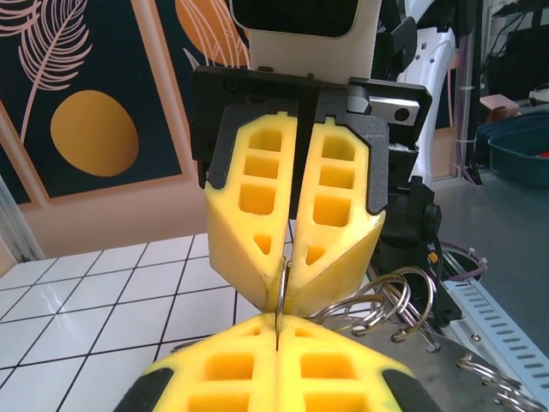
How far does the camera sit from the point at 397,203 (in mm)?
399

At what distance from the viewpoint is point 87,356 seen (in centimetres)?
45.0

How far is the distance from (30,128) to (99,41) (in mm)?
236

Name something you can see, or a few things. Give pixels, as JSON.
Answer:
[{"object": "thin grey keyring", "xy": [282, 287]}]

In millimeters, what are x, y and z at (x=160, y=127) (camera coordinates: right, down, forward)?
(-232, -167, 702)

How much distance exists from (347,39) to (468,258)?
18.32 inches

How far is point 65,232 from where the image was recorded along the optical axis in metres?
0.789

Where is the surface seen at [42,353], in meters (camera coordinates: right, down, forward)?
(-0.322, 0.203, 0.470)

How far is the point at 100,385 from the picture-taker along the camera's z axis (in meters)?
0.403

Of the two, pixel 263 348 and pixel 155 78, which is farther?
pixel 155 78

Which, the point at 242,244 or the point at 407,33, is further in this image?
the point at 407,33

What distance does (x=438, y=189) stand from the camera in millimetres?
714

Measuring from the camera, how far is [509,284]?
1.443 ft

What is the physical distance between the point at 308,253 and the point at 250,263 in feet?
0.054

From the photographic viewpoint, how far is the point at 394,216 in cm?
40.2

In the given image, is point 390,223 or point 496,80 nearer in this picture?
point 390,223

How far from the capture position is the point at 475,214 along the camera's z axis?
23.79 inches

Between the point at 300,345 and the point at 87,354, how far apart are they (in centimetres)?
48.7
